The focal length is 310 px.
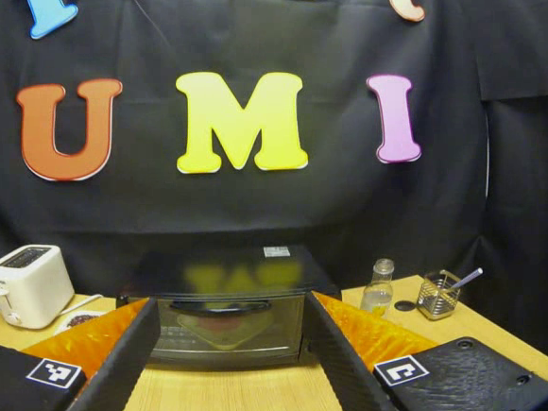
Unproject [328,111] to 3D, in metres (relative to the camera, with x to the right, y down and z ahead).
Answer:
(0.154, -0.283, 0.776)

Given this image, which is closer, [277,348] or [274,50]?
[277,348]

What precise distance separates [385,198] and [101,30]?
3.184 feet

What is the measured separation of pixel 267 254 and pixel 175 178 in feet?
1.10

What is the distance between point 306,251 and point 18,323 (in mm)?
607

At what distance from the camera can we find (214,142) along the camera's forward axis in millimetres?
731

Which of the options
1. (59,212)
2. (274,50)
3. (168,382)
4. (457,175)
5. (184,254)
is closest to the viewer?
(168,382)

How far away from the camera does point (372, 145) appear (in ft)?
2.66

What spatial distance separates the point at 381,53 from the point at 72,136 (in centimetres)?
92.6

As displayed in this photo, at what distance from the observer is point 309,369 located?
1.480ft

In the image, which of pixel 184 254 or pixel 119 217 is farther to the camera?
pixel 119 217

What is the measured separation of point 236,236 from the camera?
2.502ft

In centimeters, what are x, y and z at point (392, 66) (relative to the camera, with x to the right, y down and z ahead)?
(38.0, -46.3, 78.4)

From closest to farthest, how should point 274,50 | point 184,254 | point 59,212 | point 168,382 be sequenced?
point 168,382 < point 184,254 < point 59,212 < point 274,50

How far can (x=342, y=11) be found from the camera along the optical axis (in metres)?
0.73

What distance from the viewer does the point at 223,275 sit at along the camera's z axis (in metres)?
0.46

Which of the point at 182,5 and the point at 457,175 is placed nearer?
the point at 182,5

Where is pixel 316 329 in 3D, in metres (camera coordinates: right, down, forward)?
(0.022, 0.068, 0.134)

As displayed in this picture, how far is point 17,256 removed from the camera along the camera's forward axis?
1.526 feet

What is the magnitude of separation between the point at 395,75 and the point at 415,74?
8.1cm

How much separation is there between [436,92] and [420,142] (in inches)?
8.31

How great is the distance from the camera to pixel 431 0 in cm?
76.1

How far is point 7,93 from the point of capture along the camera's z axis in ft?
1.68
